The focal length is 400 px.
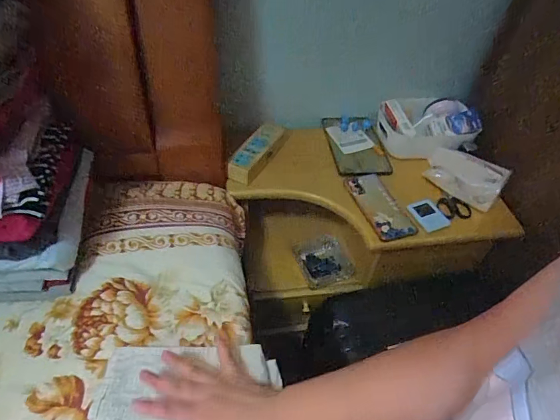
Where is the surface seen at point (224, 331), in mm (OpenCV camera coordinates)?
(-76, 168, 545)

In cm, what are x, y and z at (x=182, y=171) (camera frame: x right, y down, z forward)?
(-19.0, -7.4, 77.0)

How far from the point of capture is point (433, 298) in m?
0.86

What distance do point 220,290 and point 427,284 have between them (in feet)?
1.61

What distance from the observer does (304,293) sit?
2.726ft

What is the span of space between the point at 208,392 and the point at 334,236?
549mm

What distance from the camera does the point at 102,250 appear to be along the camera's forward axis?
606 millimetres

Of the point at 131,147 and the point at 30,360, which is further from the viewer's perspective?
the point at 131,147

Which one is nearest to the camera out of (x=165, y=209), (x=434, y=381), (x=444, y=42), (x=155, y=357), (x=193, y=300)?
(x=434, y=381)

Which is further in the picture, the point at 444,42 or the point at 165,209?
the point at 444,42

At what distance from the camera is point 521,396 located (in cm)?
24.4

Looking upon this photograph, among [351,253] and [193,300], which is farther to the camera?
[351,253]

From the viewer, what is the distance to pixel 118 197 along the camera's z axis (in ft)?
2.23

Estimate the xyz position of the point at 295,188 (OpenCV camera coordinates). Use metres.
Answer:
(0.031, -0.043, 0.799)

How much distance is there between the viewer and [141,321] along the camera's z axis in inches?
21.27

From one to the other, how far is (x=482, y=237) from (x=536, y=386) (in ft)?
1.89

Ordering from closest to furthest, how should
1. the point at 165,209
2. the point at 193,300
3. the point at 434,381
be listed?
1. the point at 434,381
2. the point at 193,300
3. the point at 165,209

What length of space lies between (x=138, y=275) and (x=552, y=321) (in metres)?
0.51

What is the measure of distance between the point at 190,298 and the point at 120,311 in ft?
0.31

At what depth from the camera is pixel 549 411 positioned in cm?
22.5

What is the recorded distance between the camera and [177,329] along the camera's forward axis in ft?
1.77

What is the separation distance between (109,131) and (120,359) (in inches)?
14.46

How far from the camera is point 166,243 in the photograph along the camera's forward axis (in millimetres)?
617
